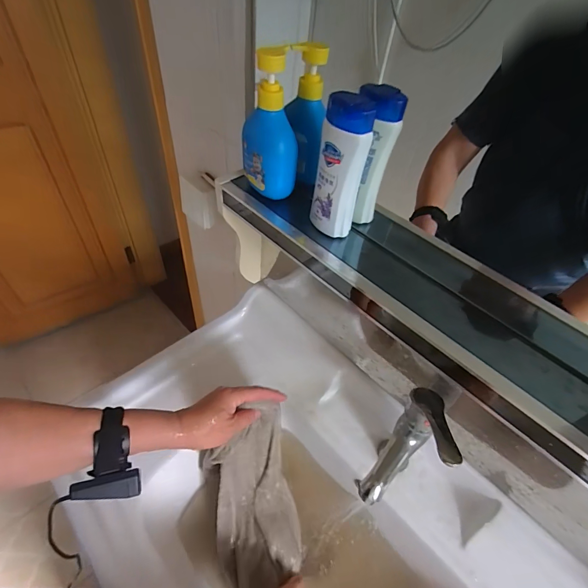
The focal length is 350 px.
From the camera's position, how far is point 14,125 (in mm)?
1040

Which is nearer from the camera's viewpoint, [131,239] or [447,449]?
[447,449]

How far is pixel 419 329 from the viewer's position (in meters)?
0.36

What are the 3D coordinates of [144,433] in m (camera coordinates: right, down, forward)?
(-0.177, 0.165, 0.413)

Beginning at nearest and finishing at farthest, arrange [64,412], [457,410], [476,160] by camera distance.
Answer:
[64,412] → [457,410] → [476,160]

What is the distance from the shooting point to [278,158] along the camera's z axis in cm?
44.7

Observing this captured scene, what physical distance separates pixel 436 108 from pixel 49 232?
1.76m

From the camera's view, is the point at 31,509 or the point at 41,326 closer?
the point at 31,509

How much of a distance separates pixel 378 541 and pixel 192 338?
1.573ft

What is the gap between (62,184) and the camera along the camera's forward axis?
49.65 inches

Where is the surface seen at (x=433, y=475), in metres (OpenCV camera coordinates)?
(0.219, 0.286, 0.551)

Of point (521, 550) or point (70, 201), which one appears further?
point (70, 201)

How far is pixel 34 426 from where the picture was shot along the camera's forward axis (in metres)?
0.35

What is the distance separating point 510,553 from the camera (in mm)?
481

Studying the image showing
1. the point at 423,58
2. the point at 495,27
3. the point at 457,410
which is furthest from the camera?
the point at 423,58

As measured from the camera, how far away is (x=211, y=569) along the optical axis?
0.52 m

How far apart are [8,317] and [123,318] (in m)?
0.44

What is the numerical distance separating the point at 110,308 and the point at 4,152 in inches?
31.97

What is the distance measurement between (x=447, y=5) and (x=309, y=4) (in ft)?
3.02

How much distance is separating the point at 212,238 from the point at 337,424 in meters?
0.48

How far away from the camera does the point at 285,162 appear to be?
45.3 cm

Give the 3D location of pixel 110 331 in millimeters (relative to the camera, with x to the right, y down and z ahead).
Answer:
(-893, 183, 1710)

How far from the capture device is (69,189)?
130.5 cm
